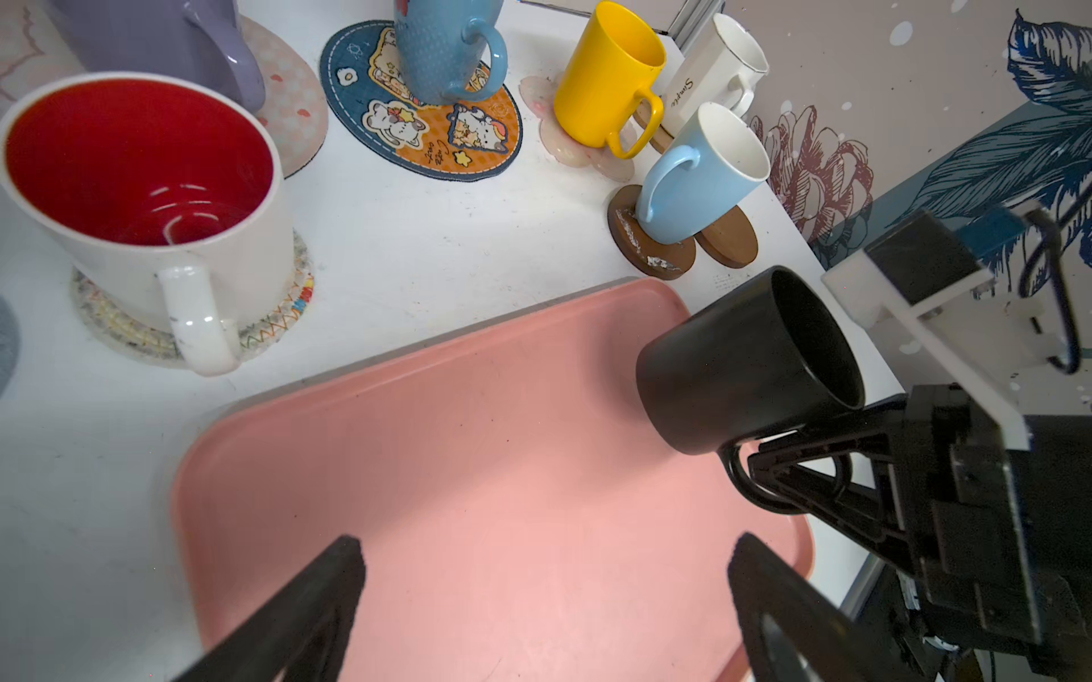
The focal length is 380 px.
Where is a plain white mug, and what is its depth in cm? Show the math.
Pixel: (722, 69)
Opposite edges: (682, 64), (749, 107)
Span in the image = sqrt((749 - 682)^2 + (107 - 64)^2) = 80 px
Actual span: about 9.5 cm
Depth = focal length * actual span / span in the image = 380 * 9.5 / 80 = 45.1 cm
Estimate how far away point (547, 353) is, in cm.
29.8
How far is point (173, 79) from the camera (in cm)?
16.7
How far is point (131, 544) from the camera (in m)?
0.168
